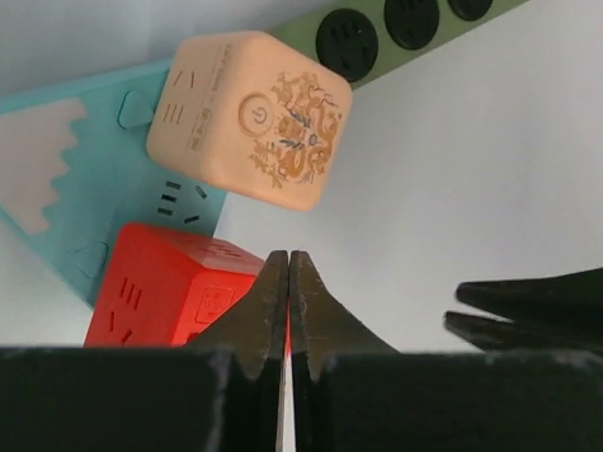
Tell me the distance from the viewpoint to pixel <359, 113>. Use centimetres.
29.2
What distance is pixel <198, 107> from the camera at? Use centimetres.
16.7
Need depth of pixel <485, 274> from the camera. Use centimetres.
36.8
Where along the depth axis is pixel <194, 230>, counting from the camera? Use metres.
0.221
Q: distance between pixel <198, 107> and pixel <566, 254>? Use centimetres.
35.3
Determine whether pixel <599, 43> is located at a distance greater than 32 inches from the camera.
no
